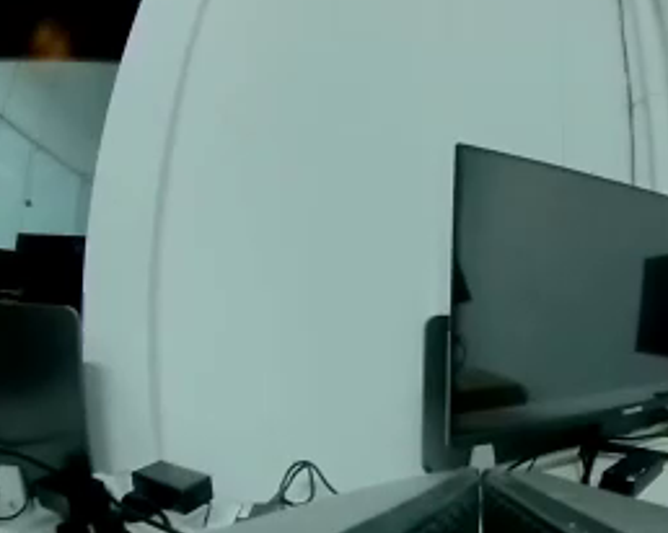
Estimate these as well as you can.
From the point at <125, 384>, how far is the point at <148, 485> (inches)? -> about 6.4 inches
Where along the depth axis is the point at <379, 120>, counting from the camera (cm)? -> about 66.5 centimetres
